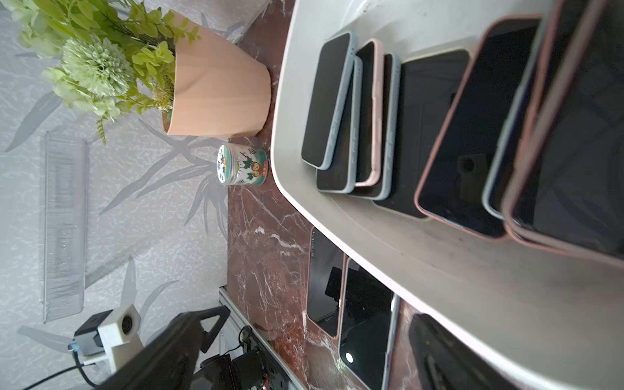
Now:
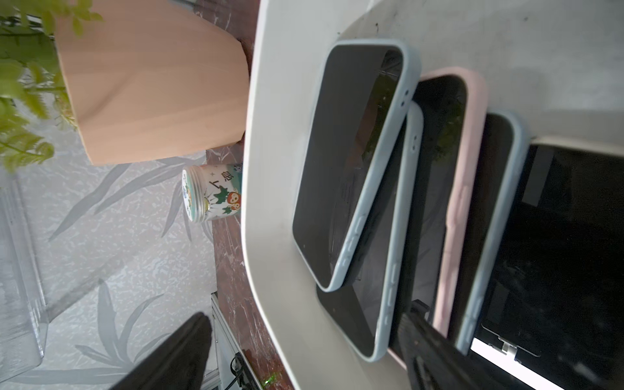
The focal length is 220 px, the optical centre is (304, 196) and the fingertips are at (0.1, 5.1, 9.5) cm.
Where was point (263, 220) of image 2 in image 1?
[285, 145]
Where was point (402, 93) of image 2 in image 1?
[351, 49]
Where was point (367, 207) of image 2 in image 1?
[341, 106]
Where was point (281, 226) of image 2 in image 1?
[295, 151]
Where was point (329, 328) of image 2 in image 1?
[325, 200]
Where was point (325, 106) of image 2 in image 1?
[320, 72]
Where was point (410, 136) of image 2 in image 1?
[357, 68]
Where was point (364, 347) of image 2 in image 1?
[342, 186]
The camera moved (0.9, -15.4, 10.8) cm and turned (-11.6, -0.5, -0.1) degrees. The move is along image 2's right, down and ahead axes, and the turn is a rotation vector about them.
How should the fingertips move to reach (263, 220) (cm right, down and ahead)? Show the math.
In image 1: (285, 145)
Lens distortion: small
With the camera's turn undone = (285, 145) rotated by (11.6, 0.5, 0.1) degrees = (286, 95)
Disparity in y = 95 - 220 = -125 px
Pixels from centre = 95 - 196 = -101 px
Depth = (focal length · move down - pixels from centre · move ahead) / disparity = (220 · (-15.4) - (-101) · 10.8) / (-125) = (-3388 - (-1090.8)) / (-125) = -2297.2 / (-125) = 18.4 cm
Right of the camera = (x - centre x) · depth / focal length = (263 - 304) · 18.4 / 220 = -3.4 cm
Down from the camera = (y - centre y) · depth / focal length = (220 - 196) · 18.4 / 220 = 2.0 cm
Offset = (right, down, depth) - fingertips = (-3.4, 2.0, 18.4) - (0.1, 5.1, 9.5) = (-3.5, -3.1, 8.9) cm
If I closed now, would that point be between the fingertips? no
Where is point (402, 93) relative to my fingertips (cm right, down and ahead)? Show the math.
In image 1: (351, 49)
Lens distortion: small, but non-square pixels can throw off triangulation
Estimated depth ≈ 10.0 cm
Right of the camera ≈ 4.5 cm
Down from the camera ≈ -4.4 cm
Offset = (right, down, depth) - fingertips = (4.5, -4.4, 10.0) - (0.1, 5.1, 9.5) = (4.4, -9.5, 0.5) cm
If I closed now, would that point be between the fingertips? no
